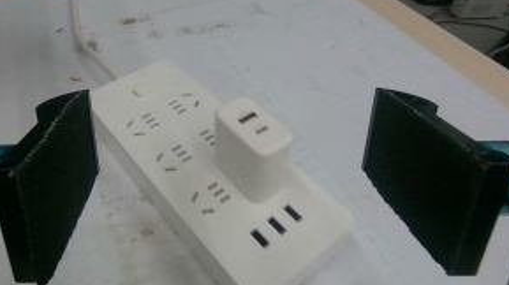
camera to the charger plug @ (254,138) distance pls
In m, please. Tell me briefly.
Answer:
About 0.217 metres.
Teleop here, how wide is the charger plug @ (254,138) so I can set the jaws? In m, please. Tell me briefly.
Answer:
About 0.060 metres, judging by the image.
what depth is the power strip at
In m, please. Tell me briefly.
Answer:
0.227 metres.
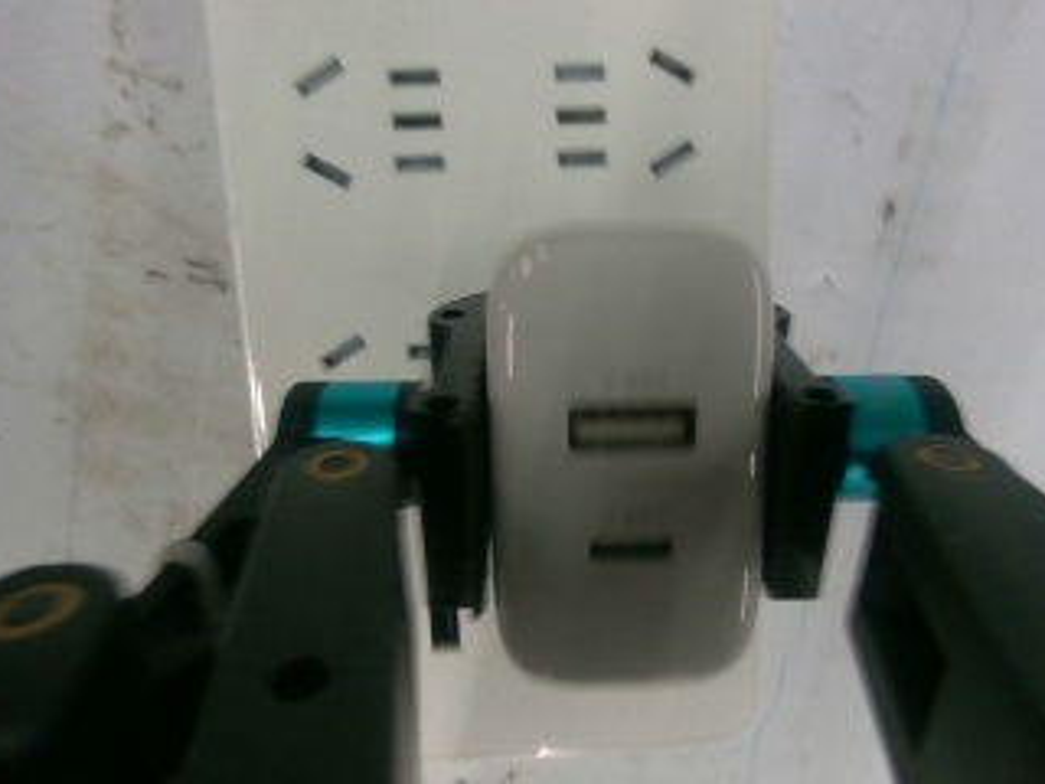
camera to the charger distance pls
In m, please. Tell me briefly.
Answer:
About 0.063 metres.
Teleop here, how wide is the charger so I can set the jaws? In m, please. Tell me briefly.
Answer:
About 0.025 metres, judging by the image.
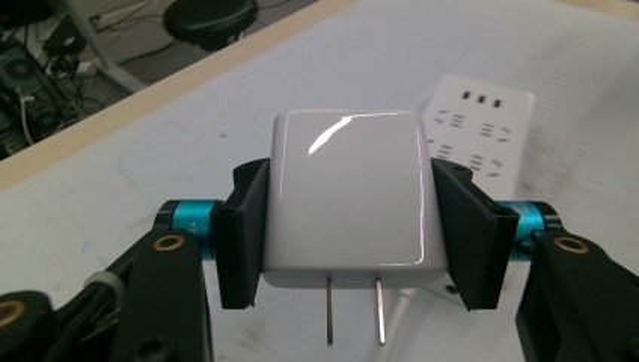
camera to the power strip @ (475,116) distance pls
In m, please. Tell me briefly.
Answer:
About 0.290 metres.
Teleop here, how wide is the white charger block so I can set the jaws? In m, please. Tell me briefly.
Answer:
About 0.048 metres, judging by the image.
